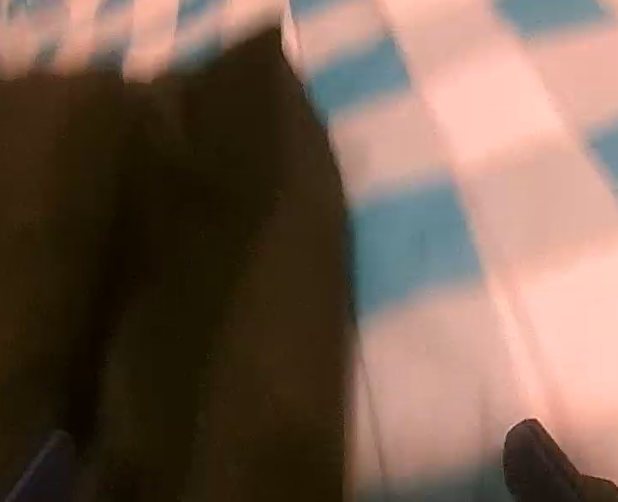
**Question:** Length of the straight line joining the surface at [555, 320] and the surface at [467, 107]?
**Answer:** About 11.4 cm, straight-line.

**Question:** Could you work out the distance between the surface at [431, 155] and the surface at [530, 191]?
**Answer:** They're about 4.9 cm apart.

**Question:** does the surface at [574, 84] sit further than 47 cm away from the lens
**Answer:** No

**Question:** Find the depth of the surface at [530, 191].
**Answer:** It's roughly 19.4 cm from the lens.

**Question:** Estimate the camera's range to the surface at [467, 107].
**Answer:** Close to 23.3 cm.

